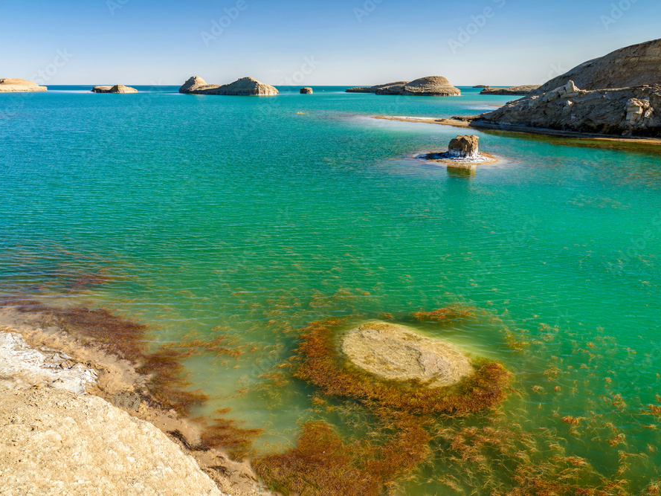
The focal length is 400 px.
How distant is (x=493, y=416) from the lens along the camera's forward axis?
9.55 m

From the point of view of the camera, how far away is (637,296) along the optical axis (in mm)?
15428

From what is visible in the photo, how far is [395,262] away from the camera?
699 inches

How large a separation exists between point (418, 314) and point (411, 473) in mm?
6355

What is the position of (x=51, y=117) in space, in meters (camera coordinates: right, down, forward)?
(-53.13, -24.80, 74.37)

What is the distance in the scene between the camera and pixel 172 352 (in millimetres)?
11456

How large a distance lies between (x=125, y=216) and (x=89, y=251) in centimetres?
498

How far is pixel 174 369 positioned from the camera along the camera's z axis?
35.2 ft

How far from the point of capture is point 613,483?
8.07 metres

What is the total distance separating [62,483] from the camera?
534 centimetres

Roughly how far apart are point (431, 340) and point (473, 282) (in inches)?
193

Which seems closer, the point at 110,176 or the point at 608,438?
the point at 608,438

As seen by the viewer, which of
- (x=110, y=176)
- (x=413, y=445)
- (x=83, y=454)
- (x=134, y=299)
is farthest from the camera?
(x=110, y=176)

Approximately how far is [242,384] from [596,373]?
975 cm

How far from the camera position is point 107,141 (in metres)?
46.6

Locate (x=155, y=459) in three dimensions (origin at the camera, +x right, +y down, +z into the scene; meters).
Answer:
(-2.98, 3.59, 6.67)

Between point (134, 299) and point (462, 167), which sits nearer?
point (134, 299)

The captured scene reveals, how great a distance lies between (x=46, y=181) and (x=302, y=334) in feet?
87.1

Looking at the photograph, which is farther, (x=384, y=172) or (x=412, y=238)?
(x=384, y=172)

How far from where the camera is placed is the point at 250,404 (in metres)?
9.71

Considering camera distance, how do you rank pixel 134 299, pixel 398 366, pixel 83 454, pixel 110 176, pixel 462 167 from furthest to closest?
pixel 462 167 → pixel 110 176 → pixel 134 299 → pixel 398 366 → pixel 83 454

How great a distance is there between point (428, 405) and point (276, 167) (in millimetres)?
28929

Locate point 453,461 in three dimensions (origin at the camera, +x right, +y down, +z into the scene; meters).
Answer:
(2.55, 4.43, 8.35)
